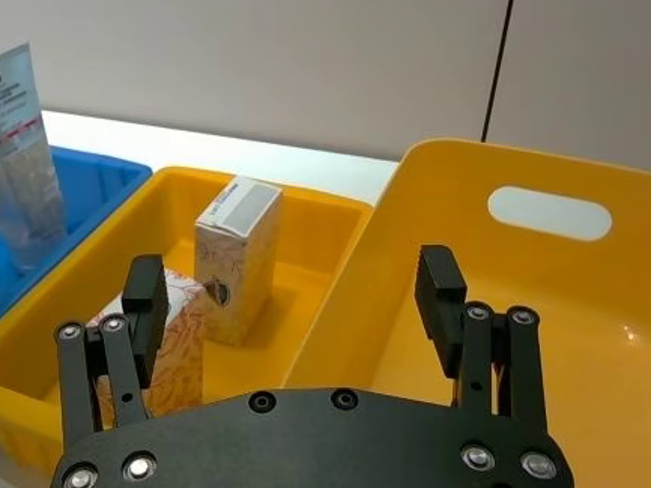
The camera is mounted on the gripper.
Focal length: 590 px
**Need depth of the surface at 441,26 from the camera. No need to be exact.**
Estimated at 54 centimeters.

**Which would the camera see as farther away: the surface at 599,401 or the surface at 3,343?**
My answer is the surface at 599,401.

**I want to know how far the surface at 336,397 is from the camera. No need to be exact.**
I'd estimate 13 centimeters.

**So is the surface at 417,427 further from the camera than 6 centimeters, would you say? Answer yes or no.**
yes

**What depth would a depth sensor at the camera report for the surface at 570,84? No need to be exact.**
Its depth is about 54 centimeters.

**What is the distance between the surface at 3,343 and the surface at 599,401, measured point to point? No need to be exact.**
Looks like 36 centimeters.

